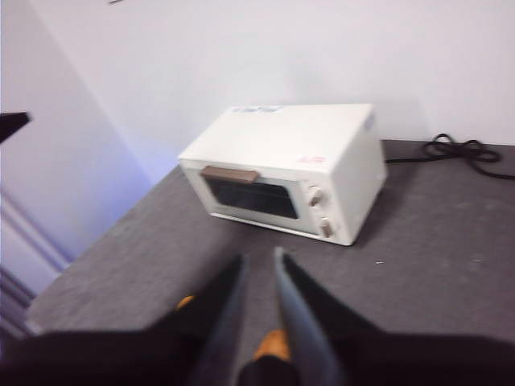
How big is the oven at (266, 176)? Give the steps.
Real size ≈ 42.5 cm
Edge pixels: (187, 178), (387, 174)
Apparent size = √((387 − 187)² + (178 − 174)²) = 200 px
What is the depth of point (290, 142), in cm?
65.2
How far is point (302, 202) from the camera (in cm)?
64.4
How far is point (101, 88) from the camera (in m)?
1.369
